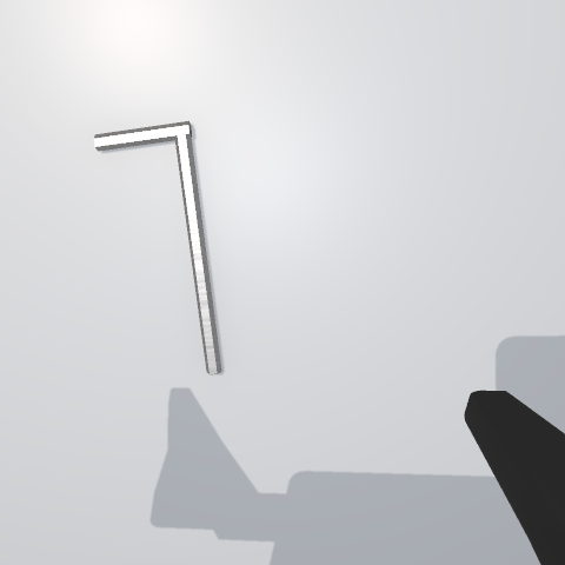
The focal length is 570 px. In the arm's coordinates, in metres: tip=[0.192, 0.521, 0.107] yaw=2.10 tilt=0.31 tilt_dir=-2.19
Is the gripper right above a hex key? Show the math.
Hex key: at (191, 215)
Where the gripper would land: (243, 286)
Error right in the picture ≈ -0.017 m
Error up in the picture ≈ 0.024 m
Picture right, in the arm's axes = (cos(yaw), sin(yaw)) = (cos(2.10), sin(2.10)) = (-0.505, 0.863)
Picture up, in the arm's axes = (-sin(yaw), cos(yaw)) = (-0.863, -0.505)
Move = error right × picture right + error up × picture up = -0.017 × (-0.505, 0.863) + 0.024 × (-0.863, -0.505) = (-0.012, -0.027) m
New position = tip + move = (0.192, 0.521) + (-0.012, -0.027) = (0.180, 0.494) m
Distance to move = √((-0.012)² + (-0.027)²) = 0.030 m
Lined up (within 0.02 m)? 0.030 ≥ 0.02, so no
